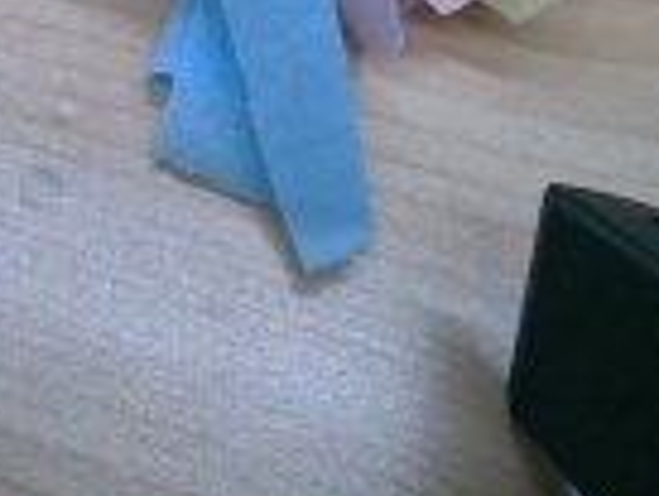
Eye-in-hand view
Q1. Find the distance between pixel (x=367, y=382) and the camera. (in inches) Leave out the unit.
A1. 4.2

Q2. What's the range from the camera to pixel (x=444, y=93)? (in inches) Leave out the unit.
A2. 4.9

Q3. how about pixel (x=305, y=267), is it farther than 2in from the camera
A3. Yes

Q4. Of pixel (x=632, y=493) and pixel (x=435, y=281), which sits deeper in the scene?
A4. pixel (x=435, y=281)

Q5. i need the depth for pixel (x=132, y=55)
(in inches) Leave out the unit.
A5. 4.6

